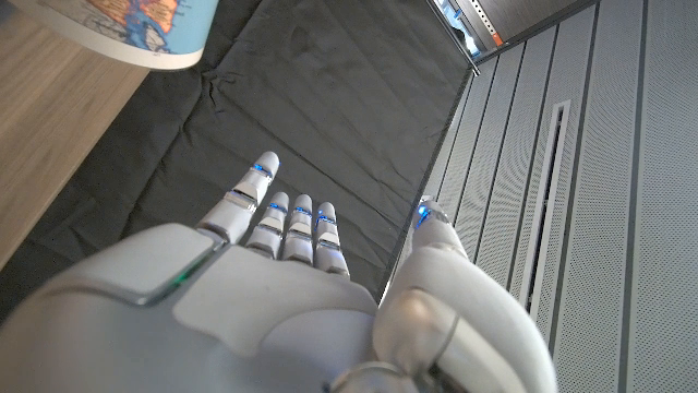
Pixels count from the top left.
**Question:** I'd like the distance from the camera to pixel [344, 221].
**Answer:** 79.9 cm

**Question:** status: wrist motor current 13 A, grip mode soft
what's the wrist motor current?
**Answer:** 13 A

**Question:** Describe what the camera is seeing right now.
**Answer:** A white robot hand with blue lights on its fingers reaches out over dark creased fabric, with grey perforated panels on the right and a wooden surface and a map-printed object at the upper left.

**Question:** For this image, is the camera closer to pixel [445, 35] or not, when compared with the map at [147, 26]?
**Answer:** no

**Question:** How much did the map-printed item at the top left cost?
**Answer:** I can't tell its price from the photo.

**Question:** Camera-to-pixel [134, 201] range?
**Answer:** 48.7 cm

